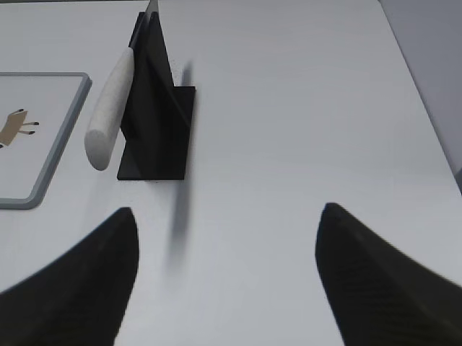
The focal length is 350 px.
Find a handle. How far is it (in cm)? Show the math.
Position in the image: (109, 116)
Edge pixels: (96, 103), (124, 111)
Apparent span = sqrt((124 - 96)^2 + (111 - 103)^2) = 29 px
True span ≈ 2.3 cm
Depth = focal length * true span / apparent span = 350 * 2.3 / 29 = 27.8 cm
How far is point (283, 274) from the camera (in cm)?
34.0
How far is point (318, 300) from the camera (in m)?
0.325
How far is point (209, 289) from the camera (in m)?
0.334
